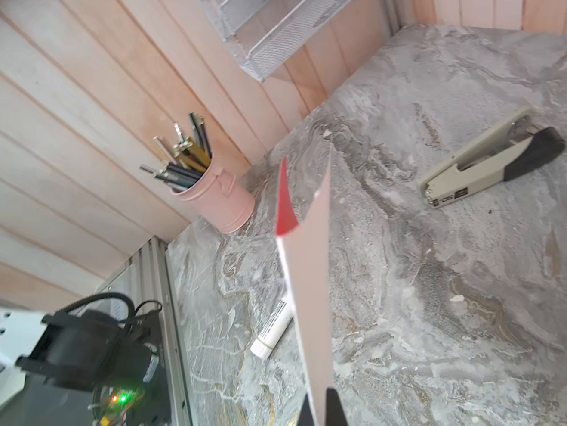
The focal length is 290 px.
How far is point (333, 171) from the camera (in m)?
0.493
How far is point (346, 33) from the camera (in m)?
0.647
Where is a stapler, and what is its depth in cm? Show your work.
Location: (515, 147)
Opposite edges: (474, 139), (502, 181)
Apparent span = sqrt((502 - 474)^2 + (181 - 139)^2) = 50 px
Real span: about 5.6 cm
Distance from the camera = focal length * real span / apparent span = 290 * 5.6 / 50 = 32.5 cm
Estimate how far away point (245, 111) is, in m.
0.632
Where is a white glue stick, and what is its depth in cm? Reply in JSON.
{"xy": [274, 327], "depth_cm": 35.9}
